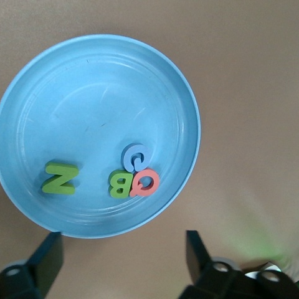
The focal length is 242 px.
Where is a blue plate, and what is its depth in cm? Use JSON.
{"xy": [94, 93], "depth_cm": 23.0}
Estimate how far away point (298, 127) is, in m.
0.350
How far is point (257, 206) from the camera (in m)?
0.370
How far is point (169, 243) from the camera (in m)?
0.327
